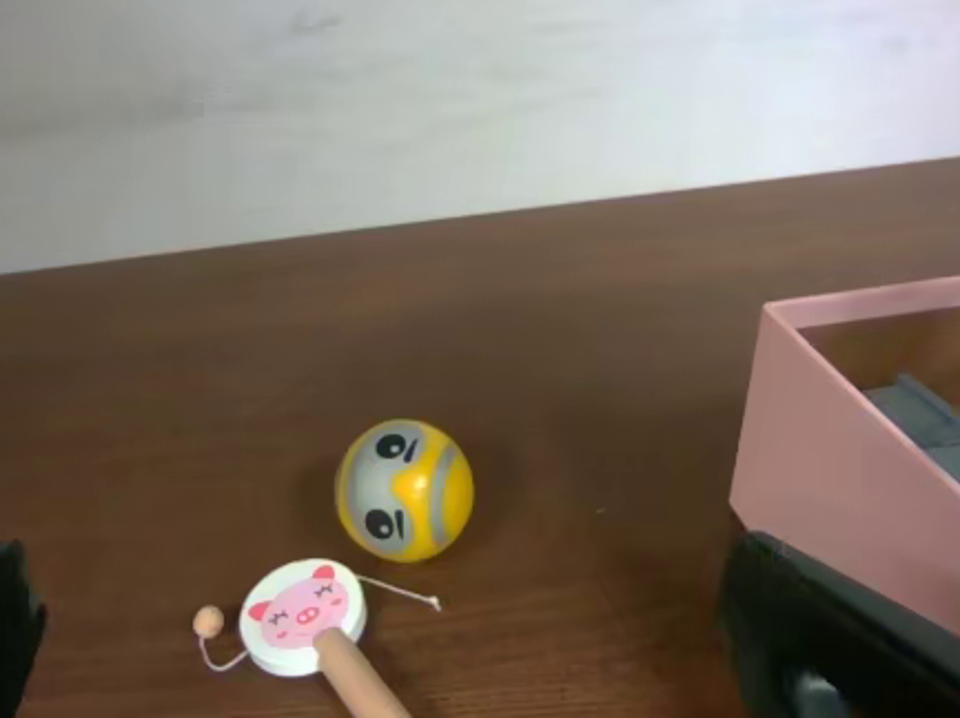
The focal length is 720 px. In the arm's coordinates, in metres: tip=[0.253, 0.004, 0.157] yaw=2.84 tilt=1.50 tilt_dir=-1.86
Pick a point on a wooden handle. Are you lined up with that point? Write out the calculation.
Wooden handle: at (366, 683)
Spot straight below the gripper: below the picture
Gap right in the picture ≈ -0.026 m
Gap up in the picture ≈ 0.089 m
Picture right, in the arm's axes = (cos(yaw), sin(yaw)) = (cos(2.84), sin(2.84)) = (-0.955, 0.297)
Picture up, in the arm's axes = (-sin(yaw), cos(yaw)) = (-0.297, -0.955)
Move = gap right × picture right + gap up × picture up = -0.026 × (-0.955, 0.297) + 0.089 × (-0.297, -0.955) = (-0.002, -0.093) m
Goal = tip + move = (0.253, 0.004) + (-0.002, -0.093) = (0.251, -0.089) m
Length of the move = √((-0.002)² + (-0.093)²) = 0.093 m
Lined up (within 0.02 m)? 0.093 ≥ 0.02, so no
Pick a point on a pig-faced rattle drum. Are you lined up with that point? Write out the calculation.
Pig-faced rattle drum: at (302, 614)
Spot straight below the gripper: below the picture
Gap right in the picture ≈ -0.052 m
Gap up in the picture ≈ 0.121 m
Picture right, in the arm's axes = (cos(yaw), sin(yaw)) = (cos(2.84), sin(2.84)) = (-0.955, 0.297)
Picture up, in the arm's axes = (-sin(yaw), cos(yaw)) = (-0.297, -0.955)
Move = gap right × picture right + gap up × picture up = -0.052 × (-0.955, 0.297) + 0.121 × (-0.297, -0.955) = (0.014, -0.131) m
Goal = tip + move = (0.253, 0.004) + (0.014, -0.131) = (0.267, -0.127) m
Length of the move = √(0.014² + (-0.131)²) = 0.132 m
Lined up (within 0.02 m)? 0.132 ≥ 0.02, so no
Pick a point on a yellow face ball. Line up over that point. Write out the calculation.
Yellow face ball: at (406, 473)
Spot straight below the gripper: below the picture
Gap right in the picture ≈ -0.006 m
Gap up in the picture ≈ 0.149 m
Picture right, in the arm's axes = (cos(yaw), sin(yaw)) = (cos(2.84), sin(2.84)) = (-0.955, 0.297)
Picture up, in the arm's axes = (-sin(yaw), cos(yaw)) = (-0.297, -0.955)
Move = gap right × picture right + gap up × picture up = -0.006 × (-0.955, 0.297) + 0.149 × (-0.297, -0.955) = (-0.039, -0.144) m
Goal = tip + move = (0.253, 0.004) + (-0.039, -0.144) = (0.214, -0.140) m
Length of the move = √((-0.039)² + (-0.144)²) = 0.149 m
Lined up already (within 0.02 m)? 0.149 ≥ 0.02, so no
